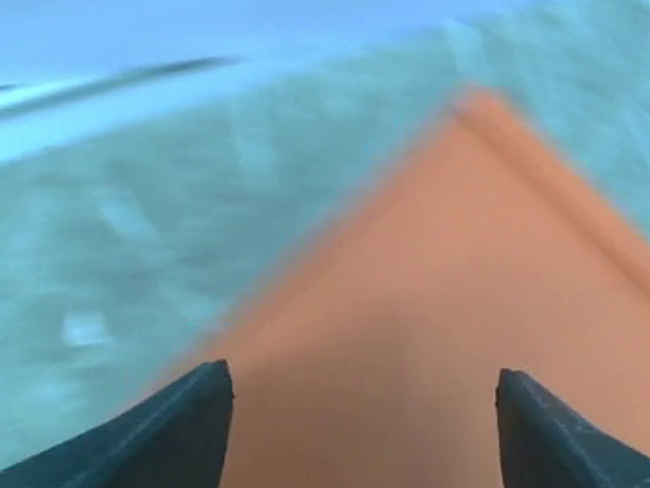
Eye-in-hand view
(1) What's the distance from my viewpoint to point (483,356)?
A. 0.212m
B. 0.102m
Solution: A
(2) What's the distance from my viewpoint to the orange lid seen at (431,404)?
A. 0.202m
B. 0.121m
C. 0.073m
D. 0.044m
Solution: A
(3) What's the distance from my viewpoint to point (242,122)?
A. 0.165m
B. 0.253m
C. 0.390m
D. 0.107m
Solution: C
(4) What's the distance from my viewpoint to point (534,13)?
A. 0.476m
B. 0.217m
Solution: A
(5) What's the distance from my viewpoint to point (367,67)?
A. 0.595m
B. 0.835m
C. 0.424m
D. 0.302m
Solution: C
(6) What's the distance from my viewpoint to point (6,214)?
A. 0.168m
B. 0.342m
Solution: B
